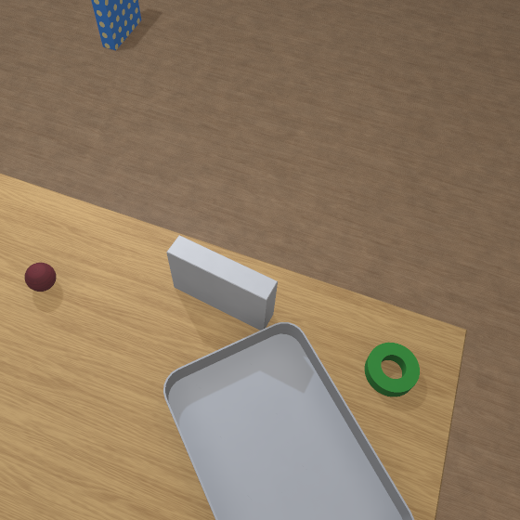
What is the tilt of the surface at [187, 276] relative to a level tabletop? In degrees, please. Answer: 90
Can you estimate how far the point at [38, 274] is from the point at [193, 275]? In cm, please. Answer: 21.0
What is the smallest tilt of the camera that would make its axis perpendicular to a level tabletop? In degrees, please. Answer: 32
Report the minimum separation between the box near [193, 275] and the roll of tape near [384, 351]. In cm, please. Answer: 13.7
